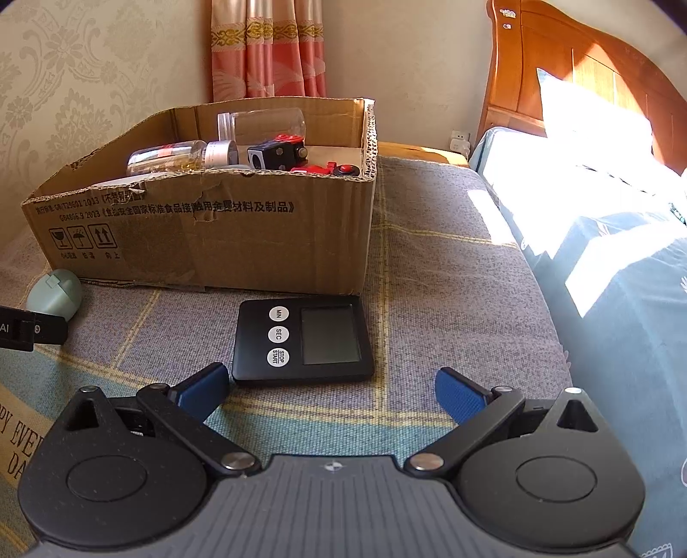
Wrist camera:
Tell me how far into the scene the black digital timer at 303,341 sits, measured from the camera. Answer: approximately 6.3 inches
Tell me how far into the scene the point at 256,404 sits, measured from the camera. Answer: approximately 5.6 inches
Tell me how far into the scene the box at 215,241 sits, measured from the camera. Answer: approximately 6.3 inches
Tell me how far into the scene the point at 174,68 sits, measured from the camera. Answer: approximately 20.6 inches
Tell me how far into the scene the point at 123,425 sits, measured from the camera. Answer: approximately 2.4 inches
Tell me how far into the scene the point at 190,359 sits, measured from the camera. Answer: approximately 6.2 inches
